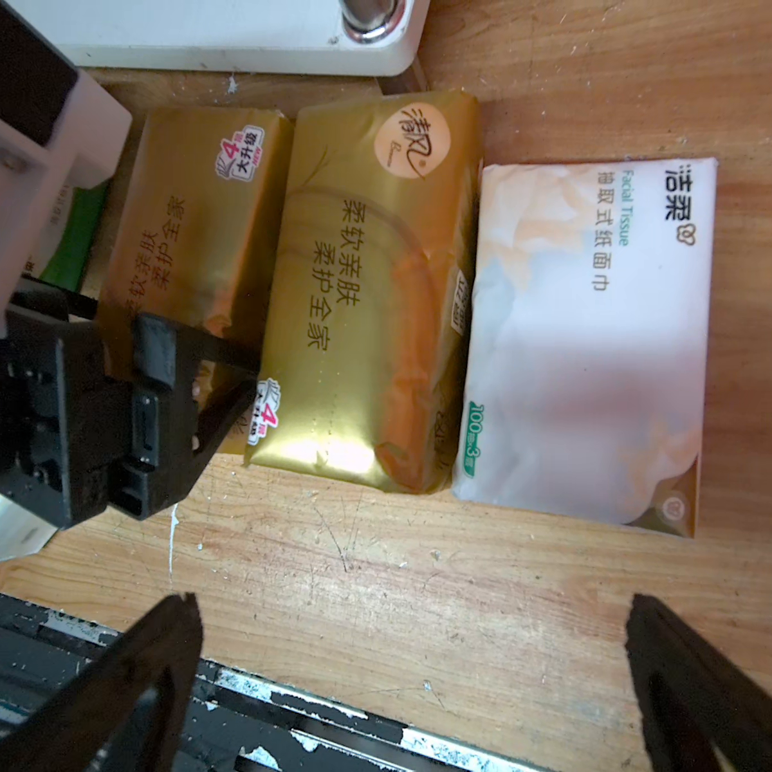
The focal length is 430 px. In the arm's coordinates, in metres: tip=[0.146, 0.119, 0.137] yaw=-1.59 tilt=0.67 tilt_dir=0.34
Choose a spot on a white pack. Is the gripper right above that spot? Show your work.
White pack: at (590, 335)
Going straight down, the gripper lands at: (489, 525)
Gap right in the image ≈ 0.046 m
Gap up in the image ≈ 0.076 m
Image right, in the arm's axes = (cos(yaw), sin(yaw)) = (cos(-1.59), sin(-1.59)) = (-0.019, -1.000)
Image up, in the arm's axes = (-sin(yaw), cos(yaw)) = (1.000, -0.019)
Move = gap right · image right + gap up · image up = 0.046 · (-0.019, -1.000) + 0.076 · (1.000, -0.019) = (0.075, -0.047) m
New position = tip + move = (0.146, 0.119) + (0.075, -0.047) = (0.221, 0.072) m
Length of the move = √(0.075² + (-0.047)²) = 0.089 m
Lined up (within 0.02 m)? 0.089 ≥ 0.02, so no
